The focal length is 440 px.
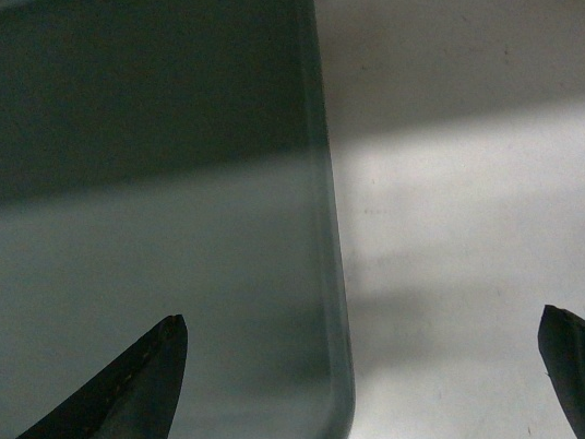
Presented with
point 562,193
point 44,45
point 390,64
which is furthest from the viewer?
point 44,45

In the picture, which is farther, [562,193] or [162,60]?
[162,60]

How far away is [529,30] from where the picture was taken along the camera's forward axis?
163 millimetres

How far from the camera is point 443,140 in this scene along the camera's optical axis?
0.16 m

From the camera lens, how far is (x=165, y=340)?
8.8cm

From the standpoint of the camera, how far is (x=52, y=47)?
0.23 m

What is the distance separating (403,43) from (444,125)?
0.135 ft

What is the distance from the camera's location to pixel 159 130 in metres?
0.19

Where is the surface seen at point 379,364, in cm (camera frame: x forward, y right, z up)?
(14.4, 2.9, -4.8)

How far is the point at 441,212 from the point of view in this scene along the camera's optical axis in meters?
0.15

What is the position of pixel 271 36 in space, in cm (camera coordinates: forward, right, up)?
(18.9, -0.9, 7.8)

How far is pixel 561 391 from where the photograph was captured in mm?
89

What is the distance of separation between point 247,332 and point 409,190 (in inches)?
3.04

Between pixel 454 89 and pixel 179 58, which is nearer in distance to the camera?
pixel 454 89

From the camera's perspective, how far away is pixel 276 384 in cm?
14.6

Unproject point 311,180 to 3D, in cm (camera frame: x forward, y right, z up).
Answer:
(16.5, 0.7, 1.4)

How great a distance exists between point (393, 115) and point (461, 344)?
0.287ft

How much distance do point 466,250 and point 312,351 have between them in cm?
6.2

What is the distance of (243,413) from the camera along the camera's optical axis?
147mm

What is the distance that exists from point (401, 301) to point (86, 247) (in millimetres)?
129

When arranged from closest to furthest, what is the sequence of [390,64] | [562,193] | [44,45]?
[562,193] → [390,64] → [44,45]

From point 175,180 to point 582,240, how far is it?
15.1cm

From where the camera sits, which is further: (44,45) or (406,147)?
(44,45)
